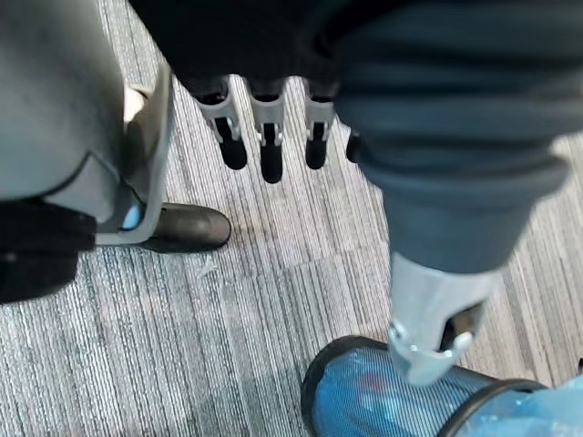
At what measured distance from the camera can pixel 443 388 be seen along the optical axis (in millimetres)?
237

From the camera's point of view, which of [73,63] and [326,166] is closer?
[73,63]

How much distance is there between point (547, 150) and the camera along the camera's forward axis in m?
0.05

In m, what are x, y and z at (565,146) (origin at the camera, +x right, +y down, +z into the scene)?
(0.684, -0.207, 0.710)

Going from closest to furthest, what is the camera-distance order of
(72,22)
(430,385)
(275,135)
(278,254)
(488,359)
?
1. (72,22)
2. (275,135)
3. (430,385)
4. (278,254)
5. (488,359)

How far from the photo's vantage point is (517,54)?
3.9cm

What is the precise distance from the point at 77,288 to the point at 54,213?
0.37 m

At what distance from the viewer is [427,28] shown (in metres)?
0.04

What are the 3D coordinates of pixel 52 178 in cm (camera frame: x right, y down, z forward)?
(-6.0, -1.2, 6.7)

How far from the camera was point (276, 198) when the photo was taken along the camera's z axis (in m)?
0.44

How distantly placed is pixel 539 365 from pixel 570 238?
1.038 feet

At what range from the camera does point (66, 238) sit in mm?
72

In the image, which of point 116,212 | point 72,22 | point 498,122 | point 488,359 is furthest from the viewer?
point 488,359

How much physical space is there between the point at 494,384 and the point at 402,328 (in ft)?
0.65

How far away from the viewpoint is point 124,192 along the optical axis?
0.10 metres

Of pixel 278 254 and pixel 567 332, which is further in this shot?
pixel 567 332

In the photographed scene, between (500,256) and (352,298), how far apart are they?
1.358 feet

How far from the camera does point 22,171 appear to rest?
0.06 metres

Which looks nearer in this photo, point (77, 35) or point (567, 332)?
point (77, 35)

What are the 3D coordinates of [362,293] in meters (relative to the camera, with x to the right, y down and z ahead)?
(0.103, 0.112, 0.460)

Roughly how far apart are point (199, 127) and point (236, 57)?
1.290 ft

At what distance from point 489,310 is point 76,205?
0.65 m

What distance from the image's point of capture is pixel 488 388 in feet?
0.66
